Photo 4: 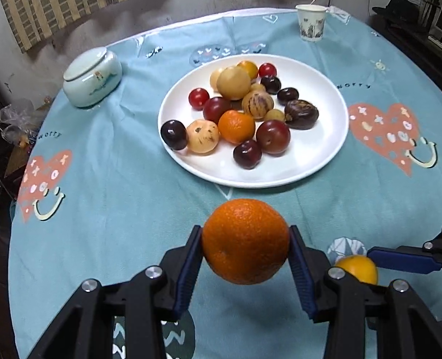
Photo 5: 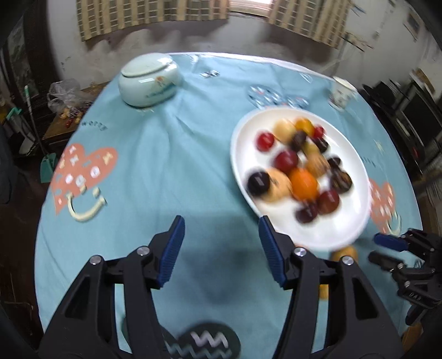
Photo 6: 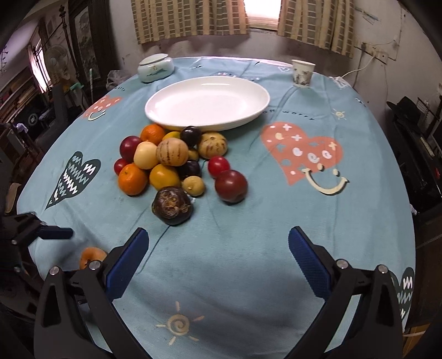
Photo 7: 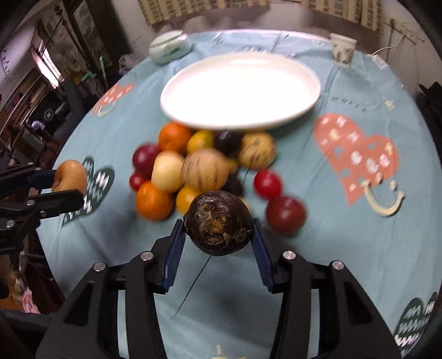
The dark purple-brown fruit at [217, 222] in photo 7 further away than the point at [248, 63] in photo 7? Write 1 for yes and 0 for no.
0
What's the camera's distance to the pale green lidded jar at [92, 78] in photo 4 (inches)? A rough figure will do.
13 inches
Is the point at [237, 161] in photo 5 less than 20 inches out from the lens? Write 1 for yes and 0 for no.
1
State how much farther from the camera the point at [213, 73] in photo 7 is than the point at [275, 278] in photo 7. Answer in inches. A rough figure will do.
9 inches
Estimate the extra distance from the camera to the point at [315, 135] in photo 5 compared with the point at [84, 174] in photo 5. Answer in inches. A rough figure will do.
2 inches
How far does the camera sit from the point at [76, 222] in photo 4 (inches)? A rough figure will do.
10 inches
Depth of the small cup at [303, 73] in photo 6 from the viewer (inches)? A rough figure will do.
14 inches
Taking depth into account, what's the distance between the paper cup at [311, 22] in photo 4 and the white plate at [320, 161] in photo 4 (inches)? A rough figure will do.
14 inches
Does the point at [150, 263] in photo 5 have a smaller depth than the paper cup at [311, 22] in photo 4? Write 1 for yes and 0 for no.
1
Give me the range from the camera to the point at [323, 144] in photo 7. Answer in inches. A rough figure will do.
7 inches
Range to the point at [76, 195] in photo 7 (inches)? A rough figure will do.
4 inches
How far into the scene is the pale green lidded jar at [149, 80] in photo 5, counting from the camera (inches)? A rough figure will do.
10 inches
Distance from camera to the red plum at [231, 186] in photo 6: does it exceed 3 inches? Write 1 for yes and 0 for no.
1
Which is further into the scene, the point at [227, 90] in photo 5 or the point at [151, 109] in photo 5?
the point at [227, 90] in photo 5
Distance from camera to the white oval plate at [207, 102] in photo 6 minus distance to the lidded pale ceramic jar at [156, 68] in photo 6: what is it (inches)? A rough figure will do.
-4 inches
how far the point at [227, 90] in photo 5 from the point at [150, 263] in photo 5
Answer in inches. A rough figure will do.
14 inches
